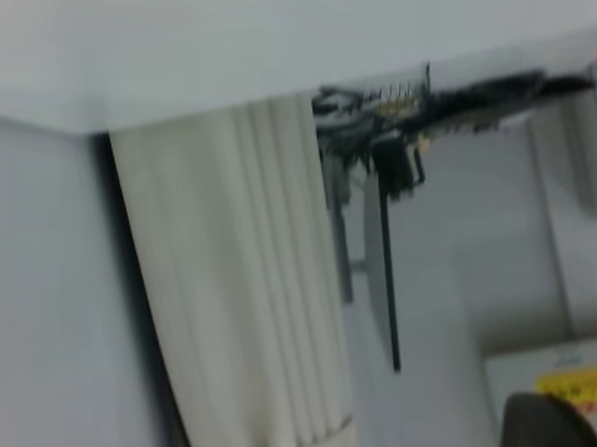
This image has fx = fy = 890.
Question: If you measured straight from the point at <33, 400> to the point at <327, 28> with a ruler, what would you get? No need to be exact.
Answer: 0.28 metres

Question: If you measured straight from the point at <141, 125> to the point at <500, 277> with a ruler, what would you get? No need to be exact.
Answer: 1.99 metres

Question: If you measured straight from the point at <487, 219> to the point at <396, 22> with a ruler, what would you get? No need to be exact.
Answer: 2.10 metres

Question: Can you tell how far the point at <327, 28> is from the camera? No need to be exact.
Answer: 0.50 metres

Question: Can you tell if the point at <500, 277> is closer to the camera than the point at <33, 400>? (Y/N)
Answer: N

